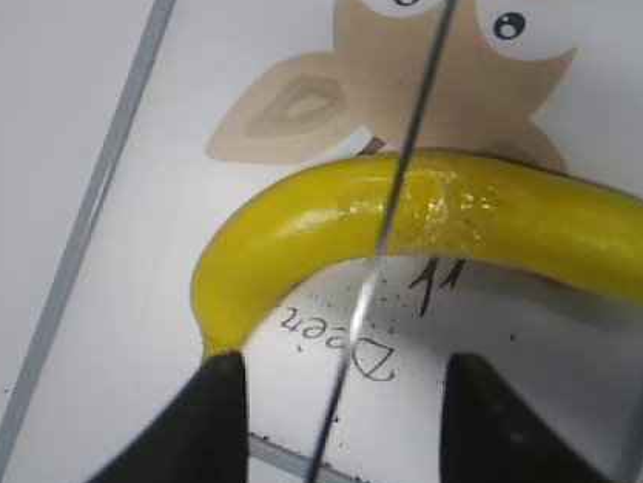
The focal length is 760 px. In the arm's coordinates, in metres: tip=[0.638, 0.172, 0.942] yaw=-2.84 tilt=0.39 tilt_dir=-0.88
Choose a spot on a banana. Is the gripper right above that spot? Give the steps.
Banana: pixel (597, 239)
Where the gripper would land: (404, 287)
Gap right in the picture ≈ 0.064 m
Gap up in the picture ≈ 0.021 m
Picture right, in the arm's axes = (cos(yaw), sin(yaw)) = (cos(-2.84), sin(-2.84)) = (-0.955, -0.297)
Picture up, in the arm's axes = (-sin(yaw), cos(yaw)) = (0.297, -0.955)
Move = gap right * picture right + gap up * picture up = 0.064 * (-0.955, -0.297) + 0.021 * (0.297, -0.955) = (-0.055, -0.039) m
New position = tip + move = (0.638, 0.172) + (-0.055, -0.039) = (0.583, 0.133) m
Distance to move = sqrt((-0.055)^2 + (-0.039)^2) = 0.067 m
Lined up (within 0.02 m)? 0.067 >= 0.02, so no
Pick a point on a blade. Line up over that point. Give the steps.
Blade: pixel (367, 287)
Where the gripper would land: (404, 287)
Gap right in the picture ≈ -0.015 m
Gap up in the picture ≈ -0.001 m
Picture right, in the arm's axes = (cos(yaw), sin(yaw)) = (cos(-2.84), sin(-2.84)) = (-0.955, -0.297)
Picture up, in the arm's axes = (-sin(yaw), cos(yaw)) = (0.297, -0.955)
Move = gap right * picture right + gap up * picture up = -0.015 * (-0.955, -0.297) + (-0.001) * (0.297, -0.955) = (0.014, 0.005) m
New position = tip + move = (0.638, 0.172) + (0.014, 0.005) = (0.652, 0.177) m
Distance to move = sqrt(0.014^2 + 0.005^2) = 0.015 m
Lined up before the move (within 0.02 m)? 0.015 < 0.02, so yes
